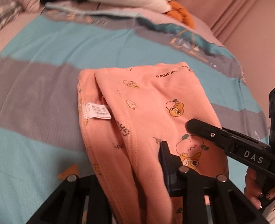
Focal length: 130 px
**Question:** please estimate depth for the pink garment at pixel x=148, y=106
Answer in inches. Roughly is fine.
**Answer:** 6 inches from the camera.

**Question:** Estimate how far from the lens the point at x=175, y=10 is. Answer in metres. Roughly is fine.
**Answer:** About 0.58 metres from the camera.

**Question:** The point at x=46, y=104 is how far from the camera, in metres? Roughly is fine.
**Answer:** I'd say 0.17 metres.

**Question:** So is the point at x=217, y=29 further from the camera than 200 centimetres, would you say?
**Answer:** no

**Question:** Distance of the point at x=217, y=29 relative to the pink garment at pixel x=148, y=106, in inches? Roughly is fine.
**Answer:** It's about 66 inches.

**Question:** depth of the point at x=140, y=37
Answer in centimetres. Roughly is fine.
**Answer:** Roughly 41 centimetres.

